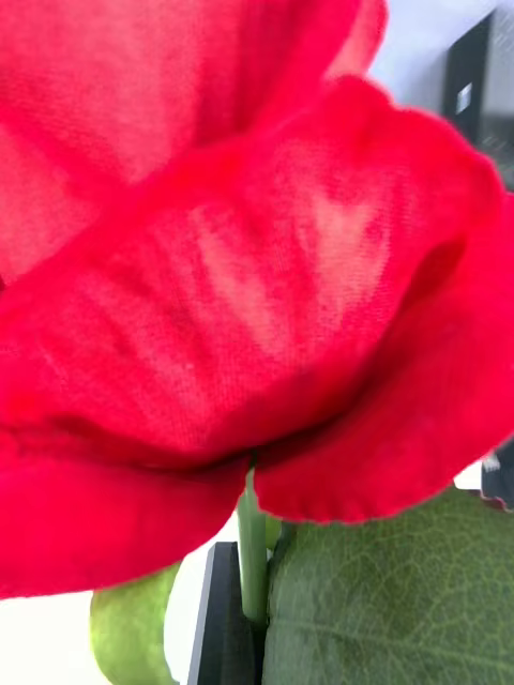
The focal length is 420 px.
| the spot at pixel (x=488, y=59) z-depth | 1.39 m |
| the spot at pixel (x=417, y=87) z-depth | 1.52 m |
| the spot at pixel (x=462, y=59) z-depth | 1.49 m |
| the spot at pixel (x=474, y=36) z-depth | 1.46 m |
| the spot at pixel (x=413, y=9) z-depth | 1.53 m |
